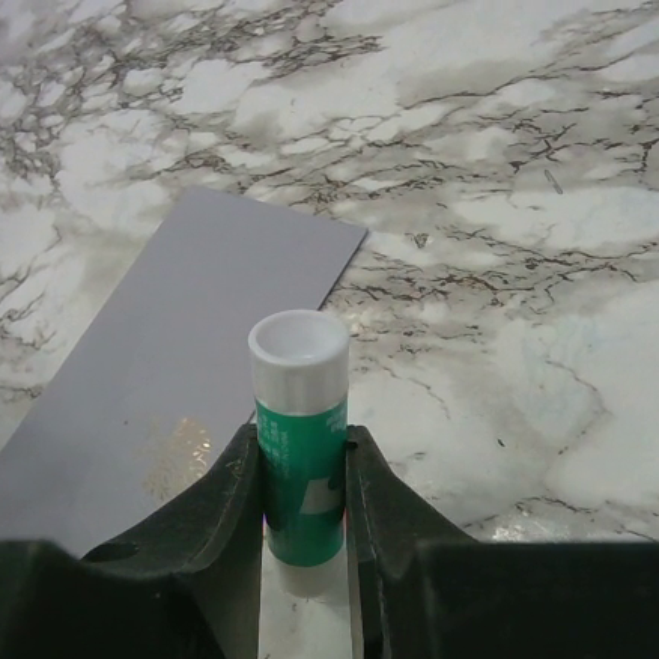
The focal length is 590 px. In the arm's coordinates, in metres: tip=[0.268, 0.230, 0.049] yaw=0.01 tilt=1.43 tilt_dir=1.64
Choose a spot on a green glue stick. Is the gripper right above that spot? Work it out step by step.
Green glue stick: at (300, 346)
Where the gripper would land: (364, 489)
Gap right in the picture ≈ 0.018 m (as if seen from straight overhead; perspective puts the point's pixel left of the landing spot)
Gap up in the picture ≈ 0.001 m
Picture right, in the arm's axes = (cos(yaw), sin(yaw)) = (cos(0.01), sin(0.01)) = (1.000, 0.010)
Picture up, in the arm's axes = (-sin(yaw), cos(yaw)) = (-0.010, 1.000)
Move = gap right × picture right + gap up × picture up = 0.018 × (1.000, 0.010) + 0.001 × (-0.010, 1.000) = (0.018, 0.001) m
New position = tip + move = (0.268, 0.230) + (0.018, 0.001) = (0.286, 0.231) m
Distance to move = √(0.018² + 0.001²) = 0.018 m
Lined up (within 0.02 m)? 0.018 < 0.02, so yes
